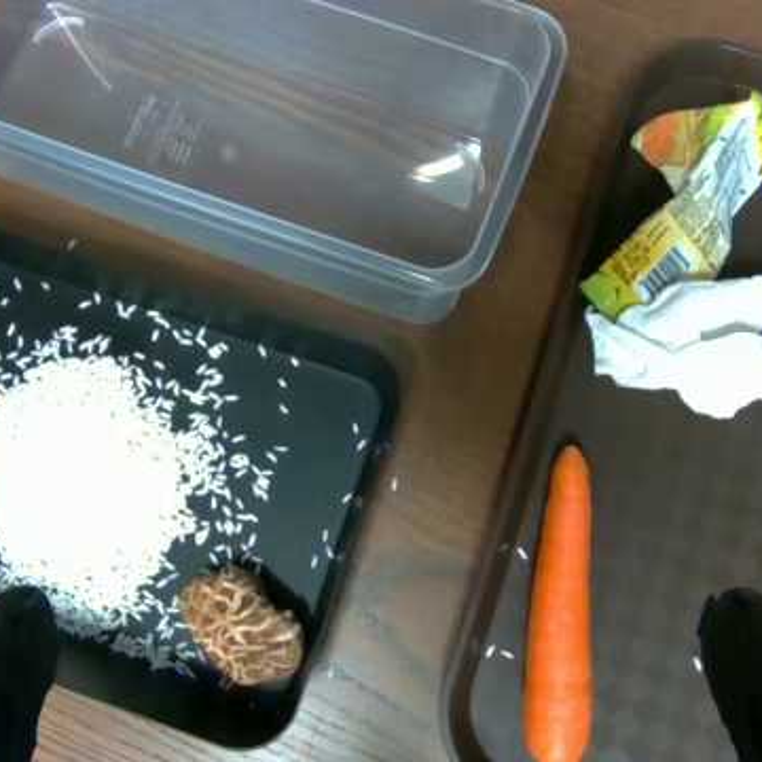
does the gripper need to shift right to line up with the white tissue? yes
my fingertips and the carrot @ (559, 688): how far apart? The gap is 242 millimetres.
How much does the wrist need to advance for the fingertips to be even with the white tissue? Around 230 millimetres to go.
